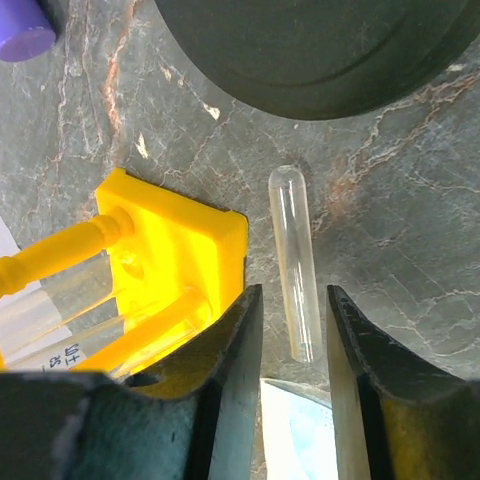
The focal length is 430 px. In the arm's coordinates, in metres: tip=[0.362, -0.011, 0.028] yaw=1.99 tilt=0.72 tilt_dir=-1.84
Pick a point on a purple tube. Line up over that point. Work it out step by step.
Purple tube: at (8, 20)
Going straight down, the gripper lands at: (314, 279)
Offset right in the image: about -0.126 m
Offset up in the image: about 0.087 m
Image right, in the arm's axes = (cos(yaw), sin(yaw)) = (cos(1.99), sin(1.99)) = (-0.407, 0.913)
Image up, in the arm's axes = (-sin(yaw), cos(yaw)) = (-0.913, -0.407)
Move = offset right * image right + offset up * image up = -0.126 * (-0.407, 0.913) + 0.087 * (-0.913, -0.407) = (-0.028, -0.150) m
Goal = tip + move = (0.362, -0.011) + (-0.028, -0.150) = (0.334, -0.161) m
Length of the move = sqrt((-0.028)^2 + (-0.150)^2) = 0.153 m
Lined up already (within 0.02 m)? 0.153 >= 0.02, so no
